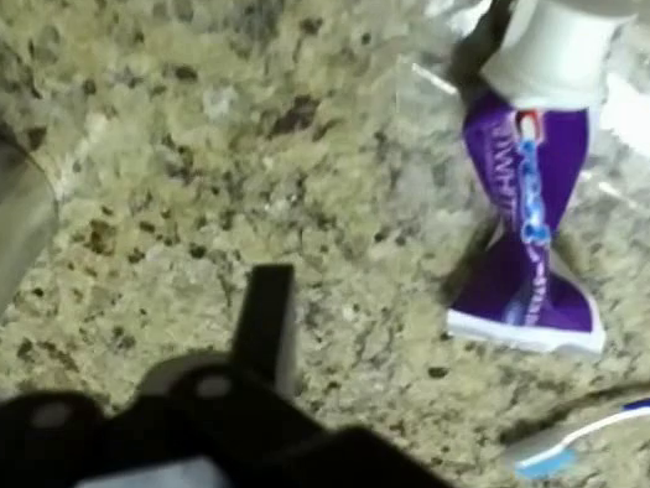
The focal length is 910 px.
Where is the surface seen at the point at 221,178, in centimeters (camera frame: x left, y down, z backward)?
(3.4, -2.2, -30.2)

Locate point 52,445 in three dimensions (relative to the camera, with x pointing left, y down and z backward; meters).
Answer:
(0.030, 0.022, -0.104)

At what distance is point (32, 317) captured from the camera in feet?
1.11

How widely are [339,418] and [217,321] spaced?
0.206 ft

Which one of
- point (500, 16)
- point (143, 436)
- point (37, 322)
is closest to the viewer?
point (143, 436)

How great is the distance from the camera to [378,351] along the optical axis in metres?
0.33

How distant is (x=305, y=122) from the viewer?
0.948 ft

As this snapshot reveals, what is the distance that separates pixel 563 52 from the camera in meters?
0.24

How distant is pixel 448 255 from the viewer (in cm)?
31.0

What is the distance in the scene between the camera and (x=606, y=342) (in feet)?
1.05

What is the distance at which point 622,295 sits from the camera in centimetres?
31.1

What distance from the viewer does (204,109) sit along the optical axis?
0.29 metres

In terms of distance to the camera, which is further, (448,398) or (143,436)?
(448,398)

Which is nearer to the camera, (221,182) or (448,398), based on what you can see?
(221,182)

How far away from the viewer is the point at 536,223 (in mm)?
281

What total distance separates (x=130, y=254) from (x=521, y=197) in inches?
5.39

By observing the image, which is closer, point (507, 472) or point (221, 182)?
point (221, 182)

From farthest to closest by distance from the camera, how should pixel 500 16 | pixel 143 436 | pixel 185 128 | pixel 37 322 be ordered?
pixel 37 322 → pixel 185 128 → pixel 500 16 → pixel 143 436

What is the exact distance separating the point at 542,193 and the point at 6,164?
170mm

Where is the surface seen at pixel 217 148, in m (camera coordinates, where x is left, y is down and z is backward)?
(0.035, -0.031, -0.297)

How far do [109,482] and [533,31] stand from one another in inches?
7.13

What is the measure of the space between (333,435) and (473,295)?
216mm

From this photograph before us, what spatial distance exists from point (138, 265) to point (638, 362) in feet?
0.60
